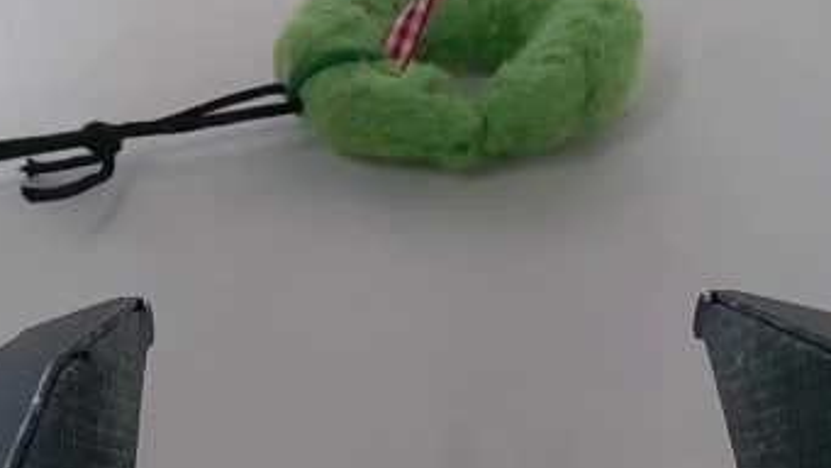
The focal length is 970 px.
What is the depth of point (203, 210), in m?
0.20
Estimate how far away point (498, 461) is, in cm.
14.6
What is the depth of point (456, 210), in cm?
19.5
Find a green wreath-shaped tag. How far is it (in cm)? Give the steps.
Position in the image: (554, 42)
Opposite edges: (275, 61), (633, 79)
Size in the image = sqrt((633 - 275)**2 + (79 - 61)**2) = 358 px
Actual size ~ 7.6 cm
Distance from the camera = focal length * actual size / size in the image = 970 * 7.6 / 358 = 20.6 cm
